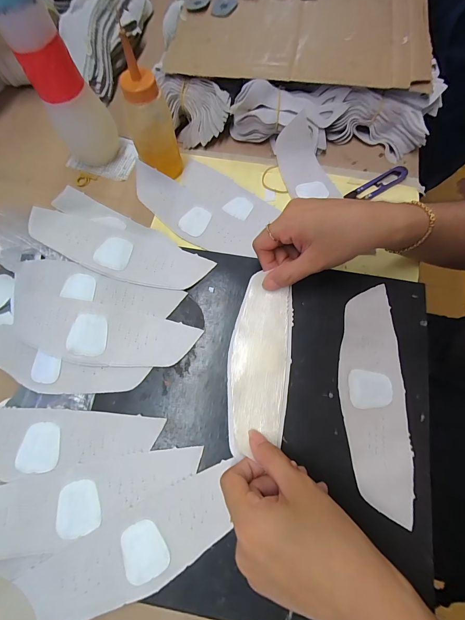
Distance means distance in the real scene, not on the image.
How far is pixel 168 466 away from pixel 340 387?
6.49 inches

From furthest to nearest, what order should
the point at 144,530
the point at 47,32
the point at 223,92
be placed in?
1. the point at 223,92
2. the point at 47,32
3. the point at 144,530

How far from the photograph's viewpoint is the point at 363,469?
24.6cm

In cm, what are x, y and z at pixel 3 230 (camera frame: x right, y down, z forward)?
(-23.1, -8.2, 30.0)

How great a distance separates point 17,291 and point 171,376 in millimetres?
192

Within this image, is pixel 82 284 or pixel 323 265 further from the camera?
pixel 82 284

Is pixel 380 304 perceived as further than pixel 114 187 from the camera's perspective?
No

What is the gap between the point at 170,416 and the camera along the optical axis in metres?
0.266

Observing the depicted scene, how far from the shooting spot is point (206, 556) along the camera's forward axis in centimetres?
23.2

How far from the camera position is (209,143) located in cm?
38.7

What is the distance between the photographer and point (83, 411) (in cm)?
26.7

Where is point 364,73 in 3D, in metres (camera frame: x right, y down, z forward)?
(0.154, -0.273, 0.325)

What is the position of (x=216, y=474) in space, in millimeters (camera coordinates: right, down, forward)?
(-13, 136, 247)

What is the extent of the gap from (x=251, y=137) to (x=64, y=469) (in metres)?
0.420

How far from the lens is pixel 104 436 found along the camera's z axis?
0.261 m

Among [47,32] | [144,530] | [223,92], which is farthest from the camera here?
[223,92]

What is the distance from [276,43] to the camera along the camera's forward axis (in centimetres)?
35.4

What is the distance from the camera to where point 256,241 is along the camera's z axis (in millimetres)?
277

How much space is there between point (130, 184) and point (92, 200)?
0.166 feet

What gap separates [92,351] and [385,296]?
289 millimetres

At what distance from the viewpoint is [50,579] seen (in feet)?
0.746

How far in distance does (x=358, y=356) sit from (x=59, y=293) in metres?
0.292
